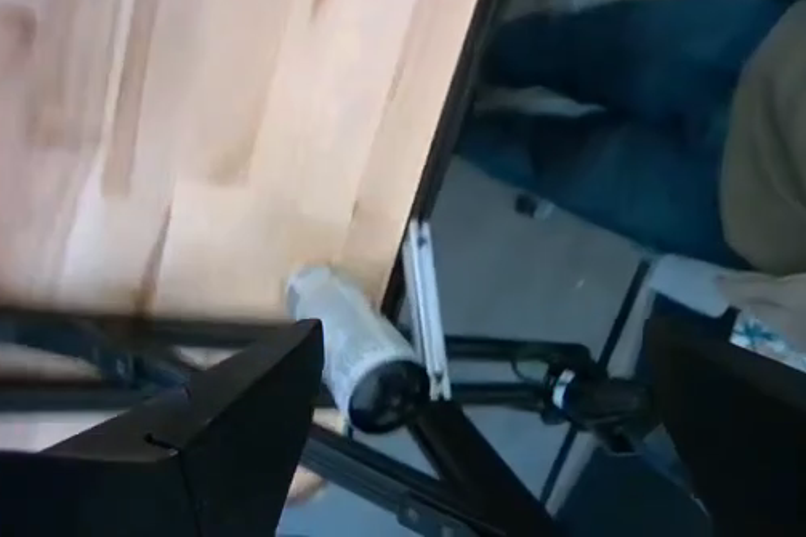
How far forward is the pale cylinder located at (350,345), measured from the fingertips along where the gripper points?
18.9 cm
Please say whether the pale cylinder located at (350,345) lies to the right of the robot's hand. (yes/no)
no
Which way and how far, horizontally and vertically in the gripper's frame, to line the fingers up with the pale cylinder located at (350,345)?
6.7 cm left / 11.0 cm down
